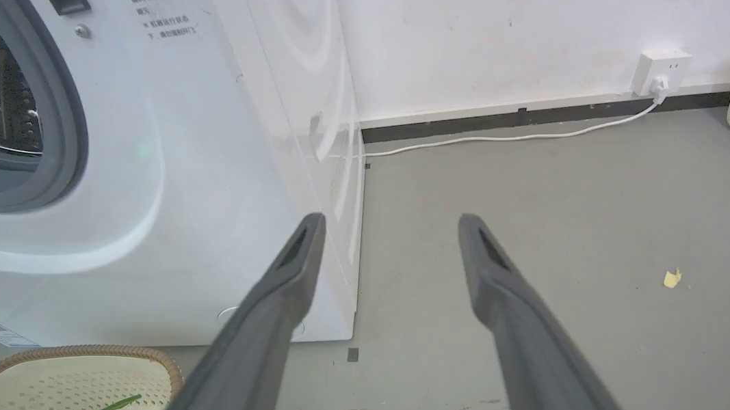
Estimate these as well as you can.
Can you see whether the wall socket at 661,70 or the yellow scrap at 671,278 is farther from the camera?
wall socket
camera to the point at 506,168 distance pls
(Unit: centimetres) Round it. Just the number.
75
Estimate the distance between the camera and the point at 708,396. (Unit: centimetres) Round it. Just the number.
37
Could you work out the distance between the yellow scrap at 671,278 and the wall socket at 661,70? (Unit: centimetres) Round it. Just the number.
53
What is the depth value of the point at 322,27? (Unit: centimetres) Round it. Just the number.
53
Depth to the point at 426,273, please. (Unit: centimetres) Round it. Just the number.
59
